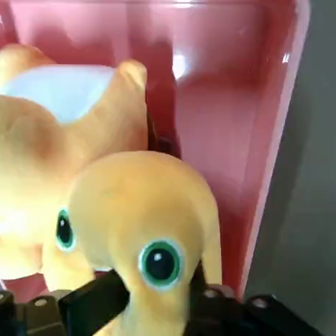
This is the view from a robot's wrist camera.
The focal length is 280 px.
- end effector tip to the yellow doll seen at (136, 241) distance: 0.045 m
